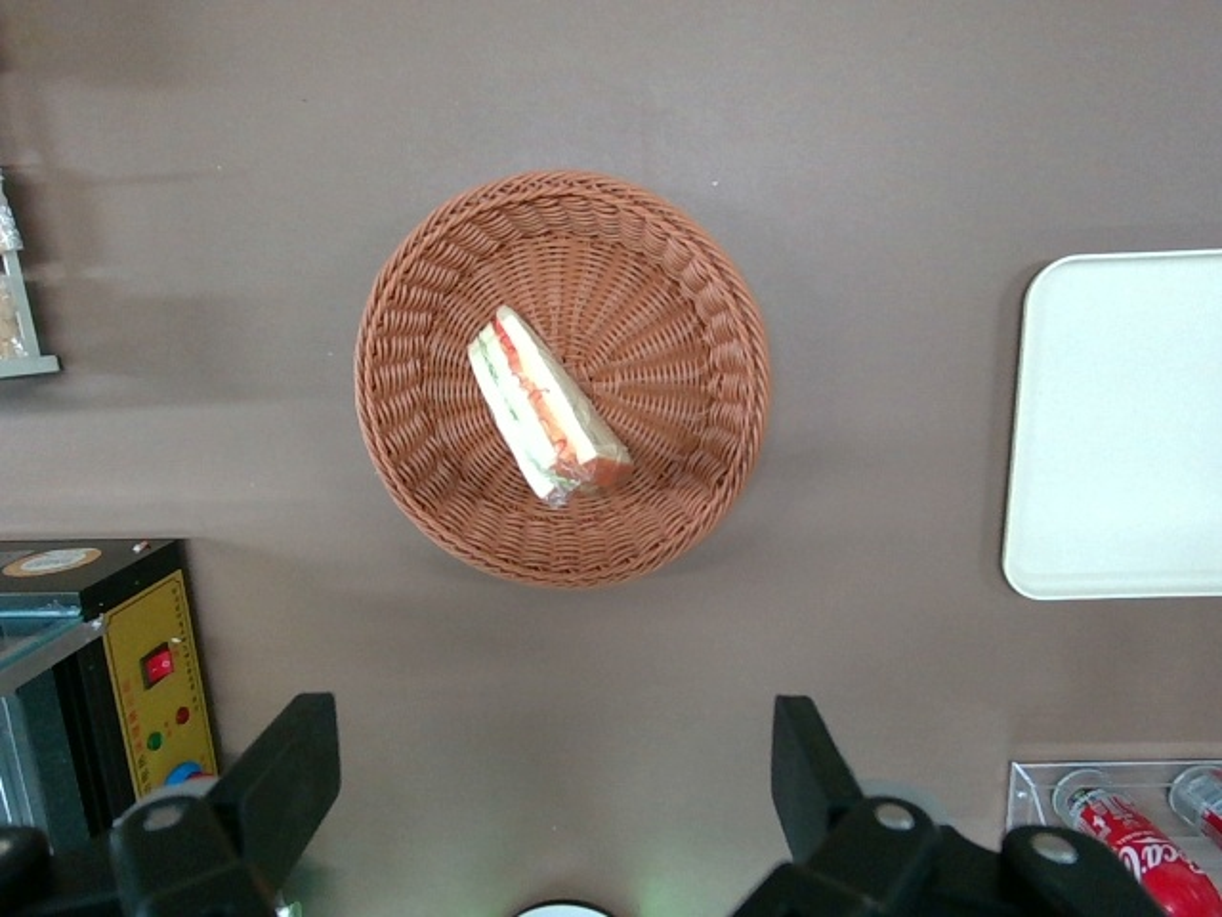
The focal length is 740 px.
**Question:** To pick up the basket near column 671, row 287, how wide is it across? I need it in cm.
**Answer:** 29.0 cm

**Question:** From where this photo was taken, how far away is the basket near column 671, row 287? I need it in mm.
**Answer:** 541 mm

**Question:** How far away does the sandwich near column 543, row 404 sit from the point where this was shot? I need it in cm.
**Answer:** 48.3 cm

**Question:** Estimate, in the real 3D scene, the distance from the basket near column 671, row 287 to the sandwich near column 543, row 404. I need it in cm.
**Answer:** 13.9 cm

